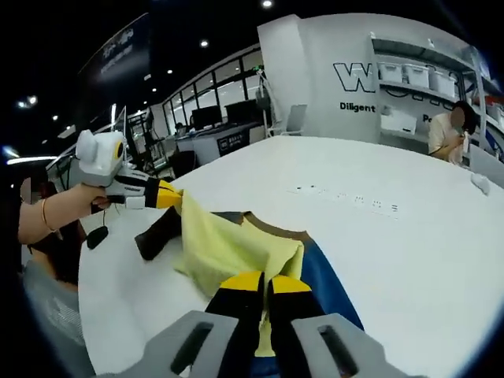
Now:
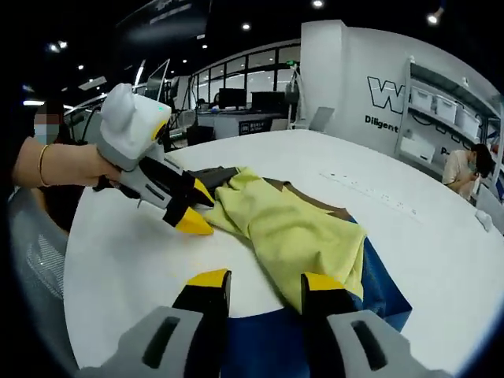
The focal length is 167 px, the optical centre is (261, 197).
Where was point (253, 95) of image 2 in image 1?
[227, 109]
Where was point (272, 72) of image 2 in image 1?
[240, 81]
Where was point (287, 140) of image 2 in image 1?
[255, 156]
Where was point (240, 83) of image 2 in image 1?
[212, 100]
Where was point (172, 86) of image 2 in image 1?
[146, 117]
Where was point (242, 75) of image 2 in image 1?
[213, 91]
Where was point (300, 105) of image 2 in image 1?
[273, 109]
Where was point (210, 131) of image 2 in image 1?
[192, 155]
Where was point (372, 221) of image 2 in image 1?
[340, 237]
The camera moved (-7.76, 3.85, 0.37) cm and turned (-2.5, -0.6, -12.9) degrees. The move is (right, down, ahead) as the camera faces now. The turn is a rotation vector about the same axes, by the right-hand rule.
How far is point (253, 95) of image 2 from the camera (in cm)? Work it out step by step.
Match in image 1: (227, 109)
Lens distortion: too large to triangulate
Estimated depth ≈ 329.5 cm
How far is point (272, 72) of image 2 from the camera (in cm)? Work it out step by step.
Match in image 1: (240, 81)
Lens distortion: too large to triangulate
Estimated depth ≈ 298.8 cm
